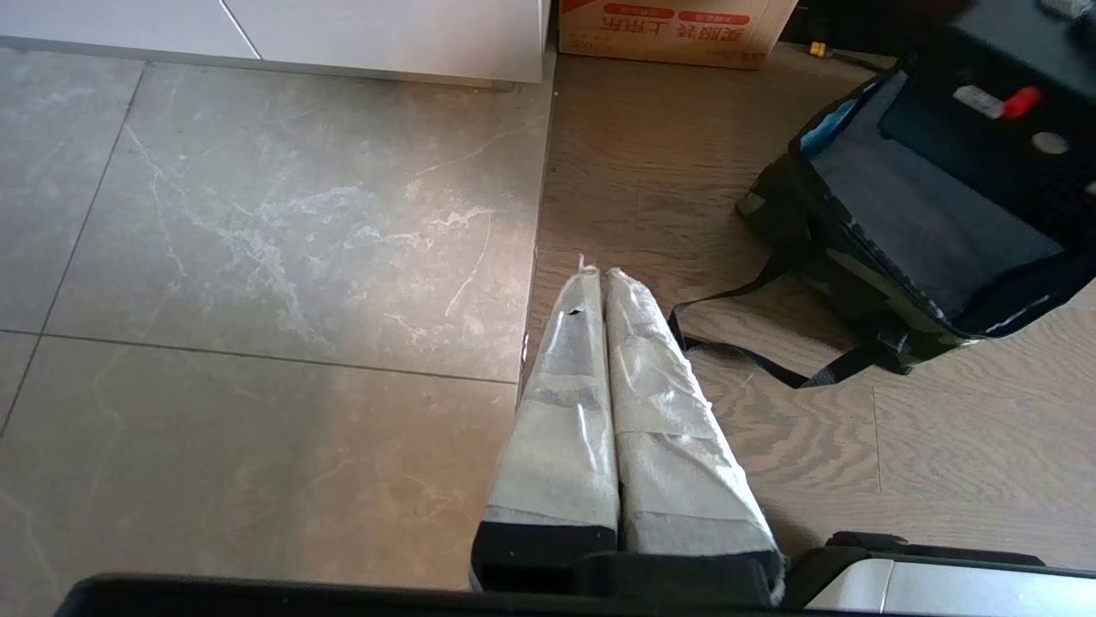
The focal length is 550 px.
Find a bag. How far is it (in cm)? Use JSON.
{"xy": [938, 272], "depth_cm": 61.6}
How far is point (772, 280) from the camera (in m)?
0.656
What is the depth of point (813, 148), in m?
0.631
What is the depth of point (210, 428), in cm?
64.7
